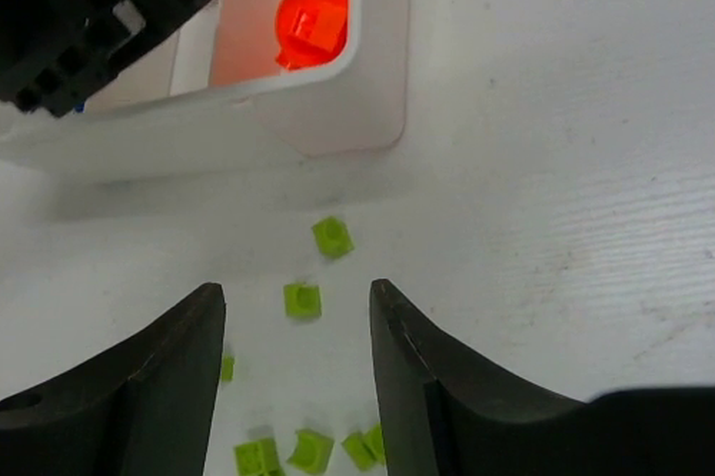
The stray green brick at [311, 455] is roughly 1.6 centimeters across.
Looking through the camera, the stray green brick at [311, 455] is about 26.5 centimeters away.
